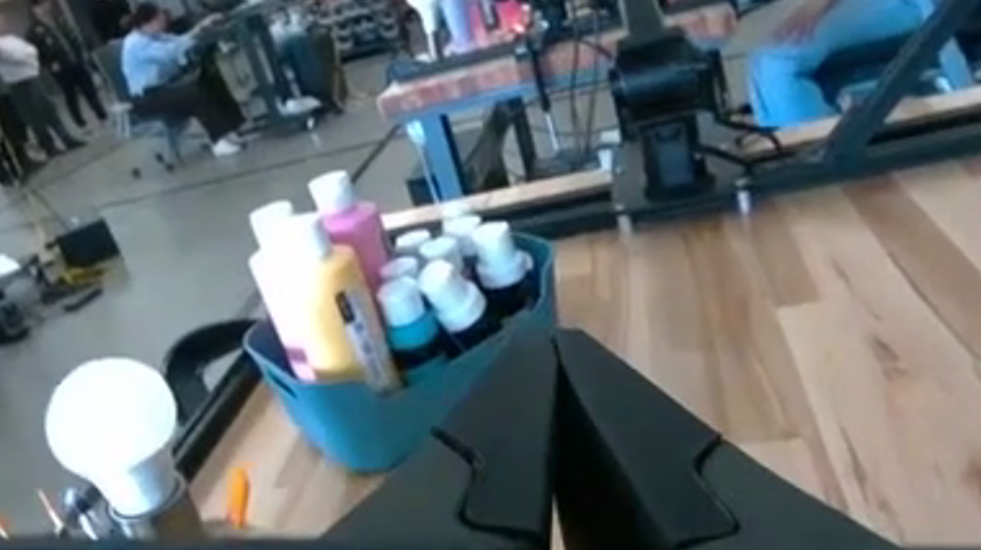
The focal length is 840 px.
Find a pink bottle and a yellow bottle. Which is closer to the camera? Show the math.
Pink bottle: at (352, 220), depth: about 55.8 cm
Yellow bottle: at (323, 293), depth: about 49.1 cm
Comparison: 49.1 < 55.8
Answer: yellow bottle
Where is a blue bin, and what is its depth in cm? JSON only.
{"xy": [362, 424], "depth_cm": 50.2}
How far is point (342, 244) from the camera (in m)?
0.555
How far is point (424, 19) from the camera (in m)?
2.121
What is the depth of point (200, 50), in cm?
530.9
